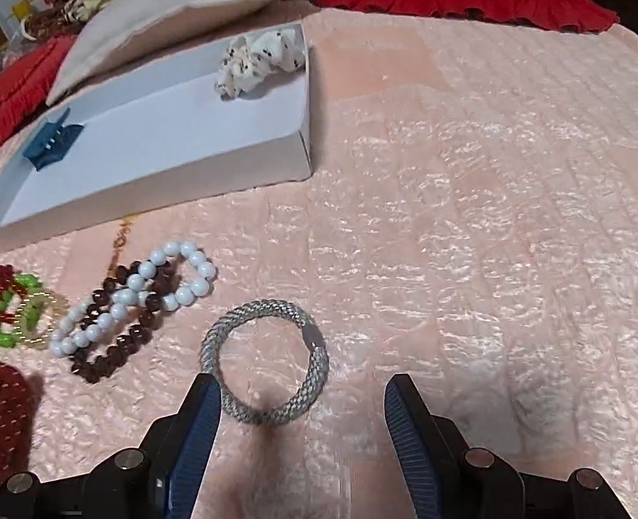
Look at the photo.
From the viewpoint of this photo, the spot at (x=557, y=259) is 163 mm away.
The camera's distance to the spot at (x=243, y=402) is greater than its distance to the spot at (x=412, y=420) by 63 mm.
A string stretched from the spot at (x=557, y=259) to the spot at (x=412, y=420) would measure 126 mm.
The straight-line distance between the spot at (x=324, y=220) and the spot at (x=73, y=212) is 180 mm.
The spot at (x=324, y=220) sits 206 mm from the camera.
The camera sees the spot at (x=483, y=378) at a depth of 140 mm.
